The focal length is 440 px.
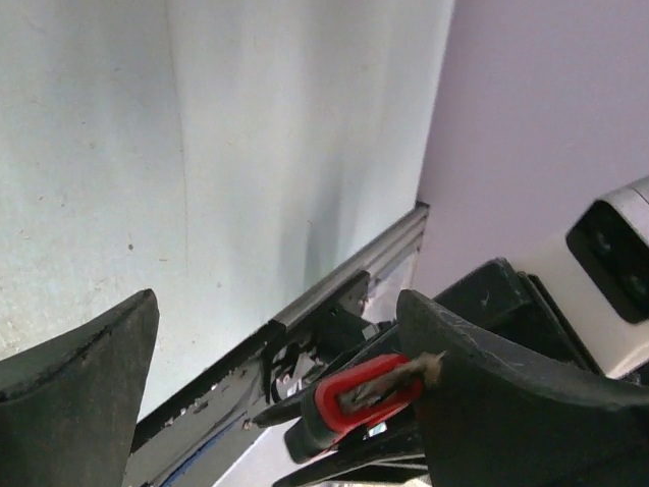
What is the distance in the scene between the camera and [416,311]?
12.9cm

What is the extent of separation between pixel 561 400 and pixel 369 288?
527 millimetres

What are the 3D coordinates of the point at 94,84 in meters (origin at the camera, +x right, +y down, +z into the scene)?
(-0.104, -0.072, 0.188)

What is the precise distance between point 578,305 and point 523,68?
0.476 metres

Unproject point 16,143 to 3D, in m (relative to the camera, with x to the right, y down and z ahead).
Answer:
(-0.126, -0.041, 0.168)

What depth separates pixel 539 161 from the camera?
59.7cm

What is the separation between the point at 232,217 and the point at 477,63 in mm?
443

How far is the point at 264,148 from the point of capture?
311 mm

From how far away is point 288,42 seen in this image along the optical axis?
0.296m

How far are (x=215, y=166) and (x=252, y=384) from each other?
22.3 centimetres

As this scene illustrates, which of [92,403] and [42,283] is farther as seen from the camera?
[42,283]

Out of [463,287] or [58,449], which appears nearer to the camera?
[58,449]

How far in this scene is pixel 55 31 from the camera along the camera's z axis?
16.8 centimetres

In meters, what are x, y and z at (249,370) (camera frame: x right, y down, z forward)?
(-0.069, 0.115, 0.393)

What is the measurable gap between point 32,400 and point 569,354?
17.8 cm

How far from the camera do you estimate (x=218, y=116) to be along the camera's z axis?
26.2 cm

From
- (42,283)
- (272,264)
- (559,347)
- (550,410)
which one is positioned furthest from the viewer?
(272,264)

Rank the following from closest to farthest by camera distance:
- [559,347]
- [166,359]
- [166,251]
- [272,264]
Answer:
[559,347] < [166,251] < [166,359] < [272,264]

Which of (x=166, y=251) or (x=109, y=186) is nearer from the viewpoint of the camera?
(x=109, y=186)

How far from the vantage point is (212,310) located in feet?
1.053

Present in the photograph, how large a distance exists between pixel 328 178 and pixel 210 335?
178 mm

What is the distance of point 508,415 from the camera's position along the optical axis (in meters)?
0.079

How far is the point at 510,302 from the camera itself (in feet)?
0.593
